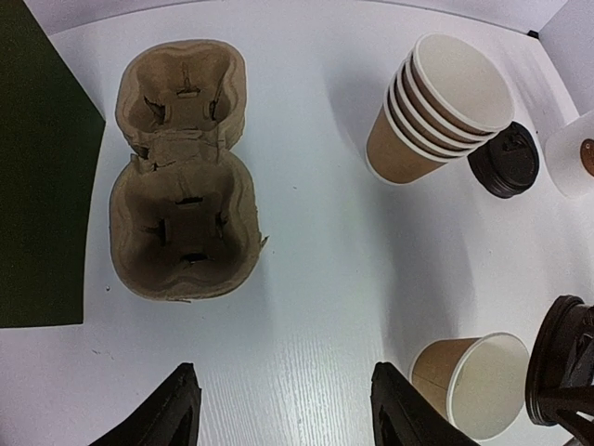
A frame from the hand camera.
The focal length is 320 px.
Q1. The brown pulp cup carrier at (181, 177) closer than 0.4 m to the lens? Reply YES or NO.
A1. YES.

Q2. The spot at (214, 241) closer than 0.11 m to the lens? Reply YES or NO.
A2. NO.

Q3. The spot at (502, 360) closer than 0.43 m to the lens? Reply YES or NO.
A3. YES.

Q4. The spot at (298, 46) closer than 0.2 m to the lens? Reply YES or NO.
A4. NO.

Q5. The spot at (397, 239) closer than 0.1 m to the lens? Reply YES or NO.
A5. NO.

